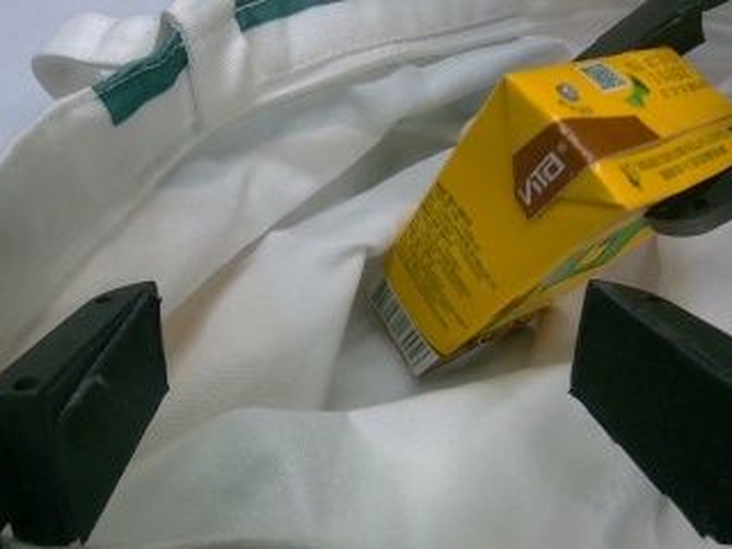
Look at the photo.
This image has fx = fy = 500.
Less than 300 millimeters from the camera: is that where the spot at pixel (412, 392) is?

Yes.

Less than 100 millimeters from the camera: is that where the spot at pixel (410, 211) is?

No.

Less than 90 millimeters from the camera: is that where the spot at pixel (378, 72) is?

No.

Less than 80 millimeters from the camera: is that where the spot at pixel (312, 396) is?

No.

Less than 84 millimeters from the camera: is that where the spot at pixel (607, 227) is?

No.

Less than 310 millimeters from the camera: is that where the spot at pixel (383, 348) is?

Yes.

